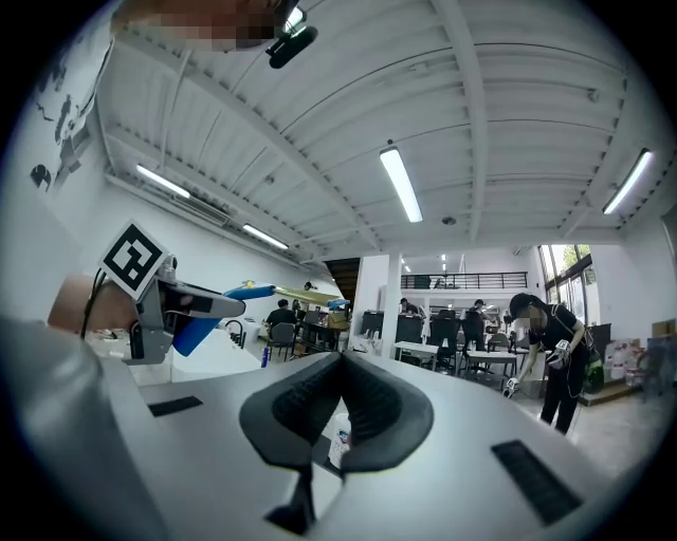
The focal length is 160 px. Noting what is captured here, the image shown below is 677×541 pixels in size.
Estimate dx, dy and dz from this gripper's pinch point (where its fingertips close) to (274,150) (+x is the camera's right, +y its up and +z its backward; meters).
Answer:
(-0.827, 1.565, -1.538)

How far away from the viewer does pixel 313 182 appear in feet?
6.91

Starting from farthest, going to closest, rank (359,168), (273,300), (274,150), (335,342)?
(273,300)
(335,342)
(359,168)
(274,150)

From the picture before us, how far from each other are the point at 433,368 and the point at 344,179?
3.43 meters

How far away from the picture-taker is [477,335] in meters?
2.20

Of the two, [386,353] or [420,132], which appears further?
[386,353]

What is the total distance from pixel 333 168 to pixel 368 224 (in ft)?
4.85

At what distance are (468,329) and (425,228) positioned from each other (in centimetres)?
214.3

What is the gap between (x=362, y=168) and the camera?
198.8 cm

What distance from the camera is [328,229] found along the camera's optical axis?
376.5 cm

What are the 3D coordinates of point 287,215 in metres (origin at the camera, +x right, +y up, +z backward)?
(-1.204, 1.250, -3.370)

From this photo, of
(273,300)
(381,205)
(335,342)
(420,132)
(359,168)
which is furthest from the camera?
(273,300)

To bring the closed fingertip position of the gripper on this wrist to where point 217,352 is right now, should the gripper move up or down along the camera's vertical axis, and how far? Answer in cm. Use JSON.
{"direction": "down", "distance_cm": 77.8}

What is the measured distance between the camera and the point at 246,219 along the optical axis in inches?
145.60

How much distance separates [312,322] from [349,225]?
2.81 meters

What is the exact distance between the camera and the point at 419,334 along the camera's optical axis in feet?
9.88

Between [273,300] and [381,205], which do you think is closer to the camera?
[381,205]

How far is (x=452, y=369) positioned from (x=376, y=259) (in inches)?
138.71

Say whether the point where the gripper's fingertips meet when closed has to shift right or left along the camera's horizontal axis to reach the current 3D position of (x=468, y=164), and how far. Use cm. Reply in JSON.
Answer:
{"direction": "right", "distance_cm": 161.3}

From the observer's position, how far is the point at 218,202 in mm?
3070

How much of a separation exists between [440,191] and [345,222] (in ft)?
6.32

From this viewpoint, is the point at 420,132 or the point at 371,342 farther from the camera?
the point at 371,342

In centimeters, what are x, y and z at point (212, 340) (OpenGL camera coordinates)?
(-157.3, -85.6, -154.9)

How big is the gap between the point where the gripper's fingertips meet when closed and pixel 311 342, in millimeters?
4522

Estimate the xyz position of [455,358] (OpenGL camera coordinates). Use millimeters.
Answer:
(2402, -1852, -2691)

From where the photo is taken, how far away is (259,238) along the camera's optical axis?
467.5 cm

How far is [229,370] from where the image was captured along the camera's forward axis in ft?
3.37
